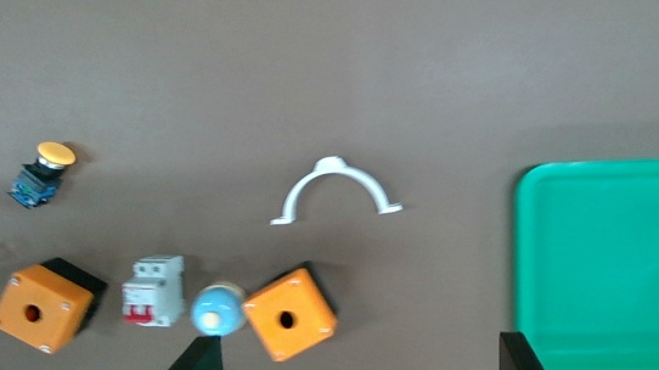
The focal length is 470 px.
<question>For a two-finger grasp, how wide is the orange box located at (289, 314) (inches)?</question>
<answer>3.3in</answer>
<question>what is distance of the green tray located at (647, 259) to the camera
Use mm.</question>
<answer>561mm</answer>
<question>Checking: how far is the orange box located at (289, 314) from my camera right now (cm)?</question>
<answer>53.1cm</answer>
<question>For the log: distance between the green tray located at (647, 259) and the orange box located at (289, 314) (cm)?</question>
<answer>42.6cm</answer>
